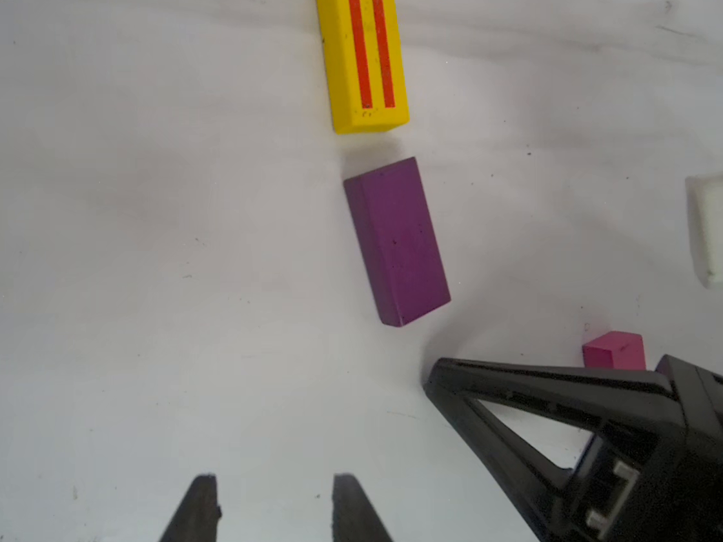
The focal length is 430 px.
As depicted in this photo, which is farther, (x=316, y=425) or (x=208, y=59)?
(x=316, y=425)

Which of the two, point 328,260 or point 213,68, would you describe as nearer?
point 213,68

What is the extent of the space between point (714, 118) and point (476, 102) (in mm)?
212

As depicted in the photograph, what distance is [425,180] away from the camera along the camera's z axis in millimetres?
204

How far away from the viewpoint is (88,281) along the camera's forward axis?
0.418ft

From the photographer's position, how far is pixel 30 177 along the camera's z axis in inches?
4.61

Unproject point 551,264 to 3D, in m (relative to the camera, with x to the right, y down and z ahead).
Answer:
(0.095, -0.004, 0.251)

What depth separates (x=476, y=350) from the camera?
0.222m

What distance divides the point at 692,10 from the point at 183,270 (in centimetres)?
36.0

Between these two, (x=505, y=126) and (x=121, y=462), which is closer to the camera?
(x=121, y=462)

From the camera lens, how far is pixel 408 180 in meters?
0.181

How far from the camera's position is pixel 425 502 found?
0.678 ft

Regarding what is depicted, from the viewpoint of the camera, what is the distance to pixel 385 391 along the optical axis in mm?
193

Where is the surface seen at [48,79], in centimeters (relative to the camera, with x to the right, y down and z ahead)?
(-9.9, -5.7, 11.9)

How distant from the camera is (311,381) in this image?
6.83 inches

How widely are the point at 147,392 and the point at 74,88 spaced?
0.320 feet

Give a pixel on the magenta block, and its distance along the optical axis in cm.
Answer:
(614, 350), 25.5 cm

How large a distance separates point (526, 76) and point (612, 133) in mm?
73
